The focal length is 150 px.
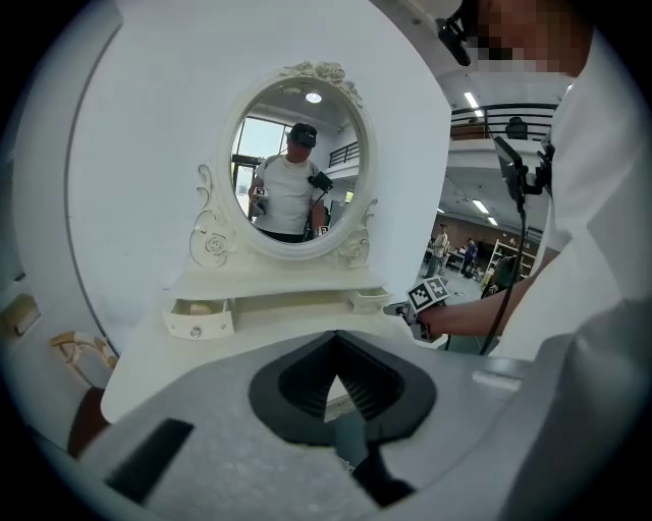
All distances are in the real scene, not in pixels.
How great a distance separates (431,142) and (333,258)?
0.797 meters

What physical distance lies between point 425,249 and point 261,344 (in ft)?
3.253

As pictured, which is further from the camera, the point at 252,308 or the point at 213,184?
the point at 252,308

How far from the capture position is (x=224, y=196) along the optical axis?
0.347 m

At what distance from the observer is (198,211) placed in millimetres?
332

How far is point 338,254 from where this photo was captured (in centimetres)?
58.7

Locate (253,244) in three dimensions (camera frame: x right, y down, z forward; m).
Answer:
(-0.218, -0.047, 0.432)

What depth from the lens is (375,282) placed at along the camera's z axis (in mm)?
585

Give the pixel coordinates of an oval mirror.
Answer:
[293,168]

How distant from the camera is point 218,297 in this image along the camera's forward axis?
0.326 m

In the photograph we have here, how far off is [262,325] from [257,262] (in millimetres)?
196

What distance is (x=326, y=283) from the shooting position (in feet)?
1.659

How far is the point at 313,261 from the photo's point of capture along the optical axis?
55.7cm

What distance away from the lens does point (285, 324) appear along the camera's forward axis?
0.408 m

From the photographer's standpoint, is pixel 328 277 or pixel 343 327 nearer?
pixel 343 327

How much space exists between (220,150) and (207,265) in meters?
0.321

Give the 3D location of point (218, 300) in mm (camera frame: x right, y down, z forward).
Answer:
(-272, 102, 335)

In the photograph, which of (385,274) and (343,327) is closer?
(343,327)
